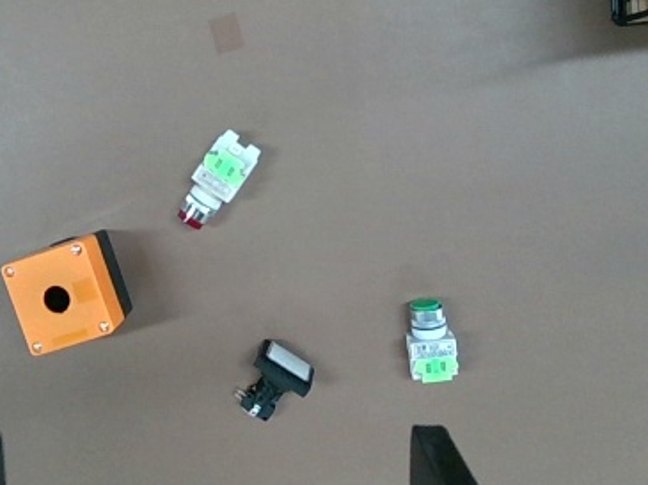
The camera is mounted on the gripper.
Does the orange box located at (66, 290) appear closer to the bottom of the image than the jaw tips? no
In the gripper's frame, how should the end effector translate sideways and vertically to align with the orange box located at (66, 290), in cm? left: 13.9 and down: 5.4
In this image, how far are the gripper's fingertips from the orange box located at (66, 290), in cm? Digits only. 39.9
